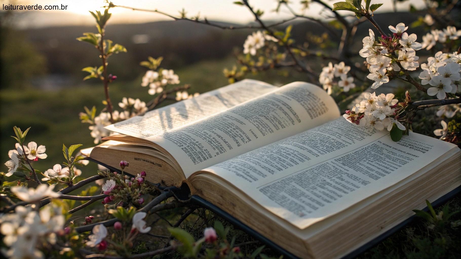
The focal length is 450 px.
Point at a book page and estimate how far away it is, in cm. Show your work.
Pixel: (327, 169)
Opposite edges: (205, 170), (454, 145)
Size in pixels = √((454 - 205)² + (170 - 145)²) = 250 px
Actual size ≈ 21.0 cm
Distance = focal length × actual size / size in pixels = 450 × 21.0 / 250 = 37.8 cm
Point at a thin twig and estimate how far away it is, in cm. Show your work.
Pixel: (207, 21)
Opposite edges: (111, 6), (295, 18)
Size in pixels = √((295 - 111)² + (18 - 6)²) = 184 px
Actual size ≈ 24.0 cm
Distance = focal length × actual size / size in pixels = 450 × 24.0 / 184 = 58.7 cm
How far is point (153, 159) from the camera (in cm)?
42.9
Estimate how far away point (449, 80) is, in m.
0.400
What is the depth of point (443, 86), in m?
0.405
